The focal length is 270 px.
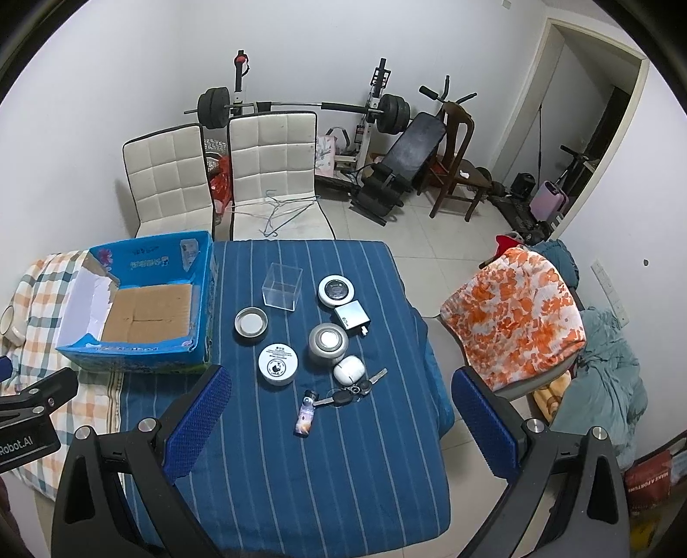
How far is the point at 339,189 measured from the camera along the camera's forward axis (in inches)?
77.09

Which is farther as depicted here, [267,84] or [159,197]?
[267,84]

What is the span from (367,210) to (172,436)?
74.82 inches

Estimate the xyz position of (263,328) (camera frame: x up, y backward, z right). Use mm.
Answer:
(-91, -479, -149)

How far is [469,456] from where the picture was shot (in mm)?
957

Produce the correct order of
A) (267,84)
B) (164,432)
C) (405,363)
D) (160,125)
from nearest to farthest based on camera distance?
(164,432) → (405,363) → (160,125) → (267,84)

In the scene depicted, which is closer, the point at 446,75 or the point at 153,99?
the point at 153,99

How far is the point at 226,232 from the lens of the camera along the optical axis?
1255 mm

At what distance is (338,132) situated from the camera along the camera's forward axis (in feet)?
6.547

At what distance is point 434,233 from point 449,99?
1.234 meters

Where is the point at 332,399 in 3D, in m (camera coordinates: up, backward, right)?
(-0.208, -0.432, -0.019)

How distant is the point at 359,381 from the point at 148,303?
48.3 centimetres

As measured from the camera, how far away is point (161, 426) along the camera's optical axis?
6.3 cm

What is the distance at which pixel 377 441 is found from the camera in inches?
15.79

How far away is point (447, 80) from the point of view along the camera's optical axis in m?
1.608

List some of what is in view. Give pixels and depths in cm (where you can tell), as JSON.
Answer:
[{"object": "small printed lighter", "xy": [305, 416], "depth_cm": 40.0}, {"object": "blue striped cloth", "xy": [299, 465], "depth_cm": 35.6}, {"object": "shallow round metal tin", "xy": [251, 324], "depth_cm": 48.0}, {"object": "printed lid", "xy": [277, 363], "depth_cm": 43.0}, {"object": "clear square plastic case", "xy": [282, 285]}, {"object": "white earbud case", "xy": [348, 370], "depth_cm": 45.7}]

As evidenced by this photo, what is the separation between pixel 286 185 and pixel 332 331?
3.147ft

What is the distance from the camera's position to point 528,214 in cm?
231.4
